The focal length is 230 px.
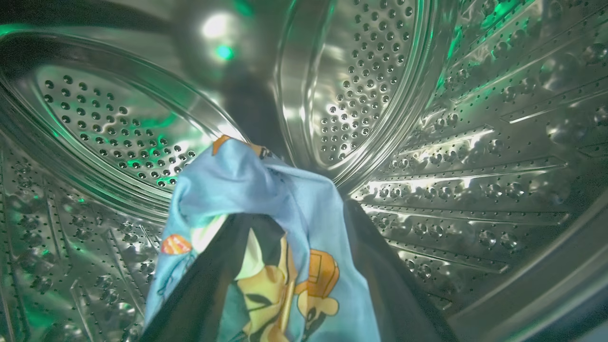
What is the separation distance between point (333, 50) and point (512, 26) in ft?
0.569

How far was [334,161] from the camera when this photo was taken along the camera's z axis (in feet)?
1.211

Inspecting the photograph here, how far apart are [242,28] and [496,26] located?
250 mm

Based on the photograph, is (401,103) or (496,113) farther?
(401,103)

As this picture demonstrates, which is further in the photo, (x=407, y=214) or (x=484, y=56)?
(x=407, y=214)

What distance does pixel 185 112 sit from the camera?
0.292 m

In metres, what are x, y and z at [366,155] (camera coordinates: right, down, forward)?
(0.099, -0.013, 0.358)

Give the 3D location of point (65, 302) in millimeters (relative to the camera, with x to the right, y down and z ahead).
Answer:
(-218, 129, 203)

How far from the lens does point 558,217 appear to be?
162 mm

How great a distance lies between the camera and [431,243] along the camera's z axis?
24.4 centimetres

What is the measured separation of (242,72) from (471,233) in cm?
29.2

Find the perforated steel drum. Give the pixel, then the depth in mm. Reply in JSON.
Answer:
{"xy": [371, 86], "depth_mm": 320}

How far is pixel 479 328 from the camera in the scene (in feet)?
0.362

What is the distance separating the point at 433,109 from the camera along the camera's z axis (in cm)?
29.3

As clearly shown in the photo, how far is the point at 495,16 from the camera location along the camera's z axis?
20.9 cm

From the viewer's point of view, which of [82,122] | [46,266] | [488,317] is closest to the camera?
[488,317]

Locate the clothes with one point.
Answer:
[246, 185]

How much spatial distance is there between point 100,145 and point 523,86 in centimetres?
46.7

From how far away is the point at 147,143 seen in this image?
310 millimetres
